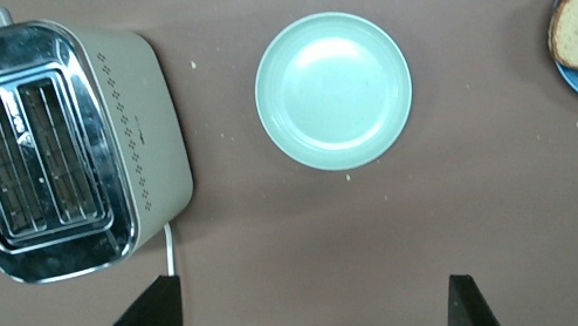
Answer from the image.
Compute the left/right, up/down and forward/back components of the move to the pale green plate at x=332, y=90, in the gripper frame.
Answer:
left 0.7 centimetres, then up 5.3 centimetres, then forward 43.2 centimetres
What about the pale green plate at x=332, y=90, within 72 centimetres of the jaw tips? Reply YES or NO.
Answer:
YES
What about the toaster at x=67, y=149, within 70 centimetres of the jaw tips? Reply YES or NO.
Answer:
YES
